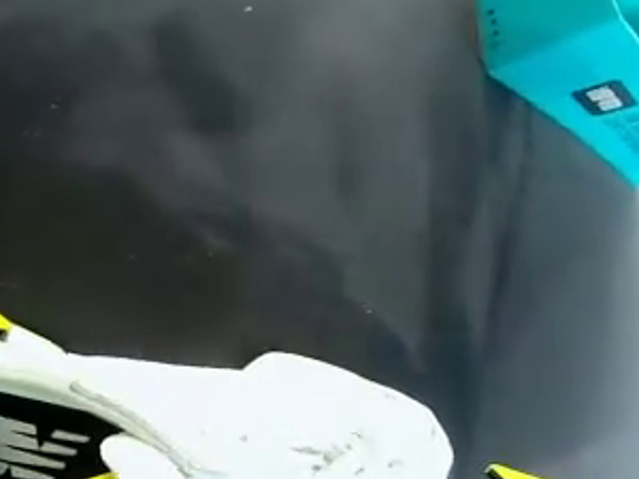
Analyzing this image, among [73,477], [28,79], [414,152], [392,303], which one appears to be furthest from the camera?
[414,152]

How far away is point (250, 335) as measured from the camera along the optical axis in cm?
22.5

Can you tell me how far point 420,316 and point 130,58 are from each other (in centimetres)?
23.4

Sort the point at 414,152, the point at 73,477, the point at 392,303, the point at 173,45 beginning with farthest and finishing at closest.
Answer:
the point at 414,152 > the point at 392,303 > the point at 173,45 > the point at 73,477

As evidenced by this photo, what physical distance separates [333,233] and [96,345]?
5.62 inches

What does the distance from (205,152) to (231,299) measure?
0.078m

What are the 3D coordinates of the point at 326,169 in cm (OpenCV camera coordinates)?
(0.4, -4.2, 26.3)

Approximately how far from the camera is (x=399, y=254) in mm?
282

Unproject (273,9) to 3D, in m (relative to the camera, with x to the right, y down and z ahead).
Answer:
(-0.029, -0.149, 0.261)

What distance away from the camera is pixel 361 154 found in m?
0.278

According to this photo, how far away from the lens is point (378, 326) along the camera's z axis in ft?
0.872

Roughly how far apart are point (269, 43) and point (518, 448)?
36.4 centimetres

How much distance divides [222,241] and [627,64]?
351 millimetres

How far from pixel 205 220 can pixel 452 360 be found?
191 millimetres

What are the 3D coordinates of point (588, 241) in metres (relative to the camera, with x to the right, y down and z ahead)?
(0.291, -0.008, 0.424)

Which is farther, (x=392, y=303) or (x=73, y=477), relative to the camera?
(x=392, y=303)

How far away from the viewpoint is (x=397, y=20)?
316 millimetres

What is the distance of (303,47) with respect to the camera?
26.8 cm

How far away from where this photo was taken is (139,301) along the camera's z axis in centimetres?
19.9

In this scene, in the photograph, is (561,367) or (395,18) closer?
(395,18)

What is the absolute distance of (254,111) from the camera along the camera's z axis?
245 millimetres

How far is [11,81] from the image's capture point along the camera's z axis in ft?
0.584

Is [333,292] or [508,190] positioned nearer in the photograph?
[333,292]
